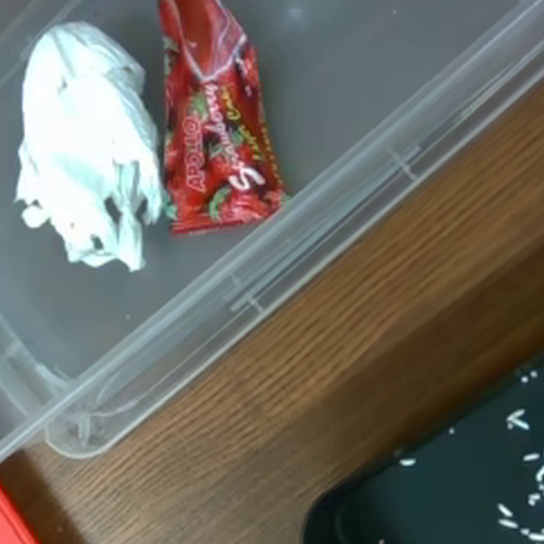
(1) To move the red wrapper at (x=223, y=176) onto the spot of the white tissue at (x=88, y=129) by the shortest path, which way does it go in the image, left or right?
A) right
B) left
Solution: B
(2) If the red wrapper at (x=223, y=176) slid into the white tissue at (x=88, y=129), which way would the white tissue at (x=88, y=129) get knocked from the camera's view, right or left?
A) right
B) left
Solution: B
